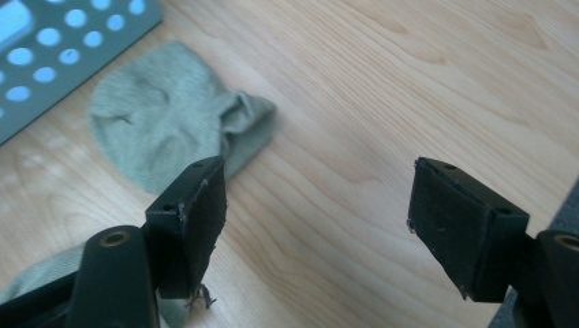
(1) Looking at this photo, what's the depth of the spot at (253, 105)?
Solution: around 15.8 centimeters
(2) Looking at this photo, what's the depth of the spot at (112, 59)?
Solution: around 17.8 centimeters
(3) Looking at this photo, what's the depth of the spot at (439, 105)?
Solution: around 19.1 centimeters
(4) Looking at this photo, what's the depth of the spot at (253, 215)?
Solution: around 16.2 centimeters
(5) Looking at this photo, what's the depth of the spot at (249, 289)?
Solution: around 15.1 centimeters
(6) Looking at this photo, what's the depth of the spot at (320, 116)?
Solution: around 18.1 centimeters
